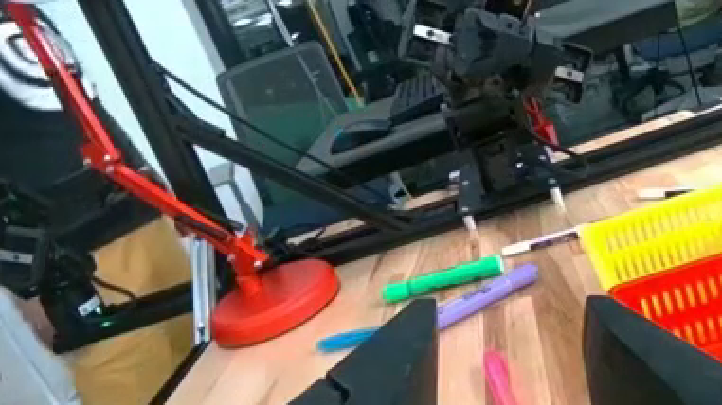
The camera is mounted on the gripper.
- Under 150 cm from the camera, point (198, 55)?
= nope
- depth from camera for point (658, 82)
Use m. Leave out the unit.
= 3.217
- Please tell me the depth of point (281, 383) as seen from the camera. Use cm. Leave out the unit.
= 54.7
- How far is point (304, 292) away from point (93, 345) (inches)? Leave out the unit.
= 15.2
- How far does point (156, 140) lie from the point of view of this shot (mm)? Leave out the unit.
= 760
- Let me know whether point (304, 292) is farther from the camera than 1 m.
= nope
